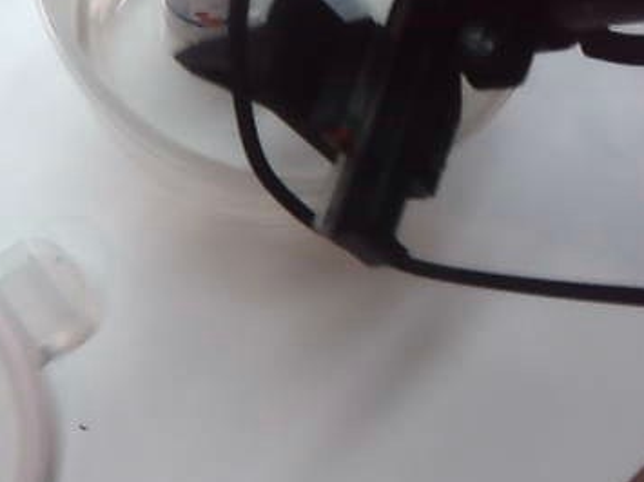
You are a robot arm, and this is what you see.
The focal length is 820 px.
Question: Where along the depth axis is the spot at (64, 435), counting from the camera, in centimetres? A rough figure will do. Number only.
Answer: 28

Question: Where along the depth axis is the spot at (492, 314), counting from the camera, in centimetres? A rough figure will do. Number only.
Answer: 32

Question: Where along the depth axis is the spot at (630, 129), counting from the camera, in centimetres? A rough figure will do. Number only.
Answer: 34

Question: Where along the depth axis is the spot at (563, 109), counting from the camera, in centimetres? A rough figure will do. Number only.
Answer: 33

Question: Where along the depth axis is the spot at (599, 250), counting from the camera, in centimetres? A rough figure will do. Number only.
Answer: 33

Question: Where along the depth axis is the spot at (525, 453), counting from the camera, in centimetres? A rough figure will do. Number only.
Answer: 31

